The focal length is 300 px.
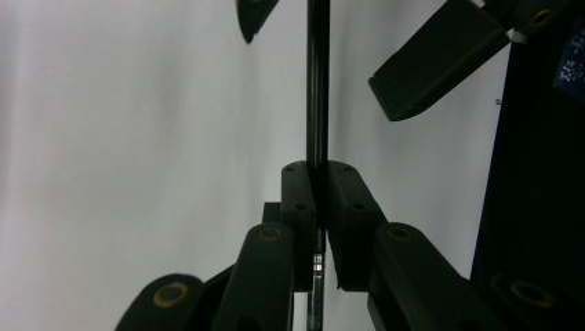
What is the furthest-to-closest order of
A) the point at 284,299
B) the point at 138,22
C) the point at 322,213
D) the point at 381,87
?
the point at 138,22
the point at 381,87
the point at 322,213
the point at 284,299

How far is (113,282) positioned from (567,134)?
268 millimetres

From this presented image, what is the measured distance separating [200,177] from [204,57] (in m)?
0.063

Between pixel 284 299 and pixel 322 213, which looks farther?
pixel 322 213

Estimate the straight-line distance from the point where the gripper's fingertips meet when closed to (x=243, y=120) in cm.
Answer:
6.6

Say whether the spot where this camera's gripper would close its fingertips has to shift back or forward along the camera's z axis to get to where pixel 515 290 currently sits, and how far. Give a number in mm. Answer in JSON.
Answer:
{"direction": "back", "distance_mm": 60}

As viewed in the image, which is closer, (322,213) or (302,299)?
(322,213)

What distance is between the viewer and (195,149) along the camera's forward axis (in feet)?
0.524

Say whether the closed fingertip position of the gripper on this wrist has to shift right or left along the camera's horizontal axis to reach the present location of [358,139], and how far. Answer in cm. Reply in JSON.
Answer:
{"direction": "right", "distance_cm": 2.5}

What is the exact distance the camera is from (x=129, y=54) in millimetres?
157

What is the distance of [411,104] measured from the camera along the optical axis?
3.98 inches

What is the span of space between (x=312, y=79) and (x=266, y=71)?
0.256 feet

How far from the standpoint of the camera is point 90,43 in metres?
0.157

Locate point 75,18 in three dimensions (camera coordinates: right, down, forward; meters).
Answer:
(-0.114, -0.077, 0.156)

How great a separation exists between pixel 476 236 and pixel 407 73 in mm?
110

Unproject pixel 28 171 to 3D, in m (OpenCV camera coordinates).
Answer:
(-0.142, 0.003, 0.160)

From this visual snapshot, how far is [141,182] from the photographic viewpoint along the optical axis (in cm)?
16.0

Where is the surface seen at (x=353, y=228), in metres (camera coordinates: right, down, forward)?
(0.015, 0.015, 0.073)

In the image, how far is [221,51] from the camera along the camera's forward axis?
6.18 inches

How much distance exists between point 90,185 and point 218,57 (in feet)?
0.320

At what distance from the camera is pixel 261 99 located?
0.520 feet

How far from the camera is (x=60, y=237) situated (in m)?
0.162

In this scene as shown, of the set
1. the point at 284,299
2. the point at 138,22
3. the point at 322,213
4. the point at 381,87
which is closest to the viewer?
the point at 284,299

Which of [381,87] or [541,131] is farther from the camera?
[541,131]

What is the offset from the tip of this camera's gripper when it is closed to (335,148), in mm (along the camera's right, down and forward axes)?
(14, -17, 46)

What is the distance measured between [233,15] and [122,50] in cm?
6.2

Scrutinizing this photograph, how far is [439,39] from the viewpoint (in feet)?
0.319
